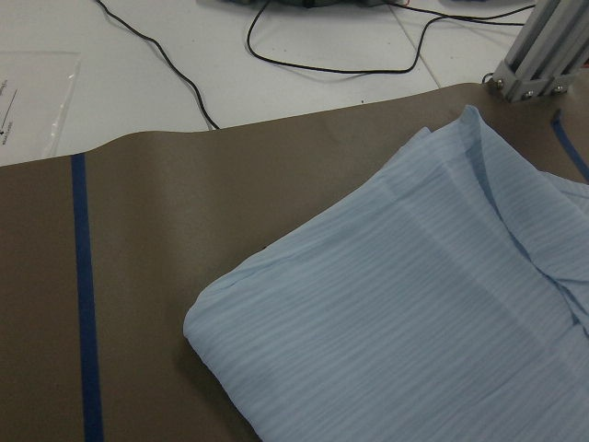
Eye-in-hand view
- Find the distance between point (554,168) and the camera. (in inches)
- Approximately 14.1 in
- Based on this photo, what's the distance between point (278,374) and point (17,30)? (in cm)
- Approximately 56.6 cm
